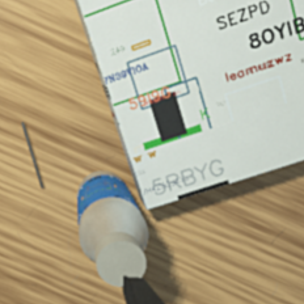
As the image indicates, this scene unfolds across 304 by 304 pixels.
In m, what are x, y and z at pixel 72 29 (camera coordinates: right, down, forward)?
(-0.069, -0.108, 0.312)

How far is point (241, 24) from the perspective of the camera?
307 millimetres

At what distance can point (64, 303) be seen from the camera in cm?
36.3

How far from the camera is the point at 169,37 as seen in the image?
11.67 inches

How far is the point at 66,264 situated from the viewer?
35.4 centimetres

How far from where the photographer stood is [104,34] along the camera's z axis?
28.5cm

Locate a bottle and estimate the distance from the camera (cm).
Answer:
(112, 227), 23.9 cm

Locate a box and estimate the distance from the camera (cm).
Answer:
(249, 46), 31.1 cm

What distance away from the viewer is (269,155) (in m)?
0.334

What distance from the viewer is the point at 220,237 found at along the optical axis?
1.252 ft

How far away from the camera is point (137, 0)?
285mm
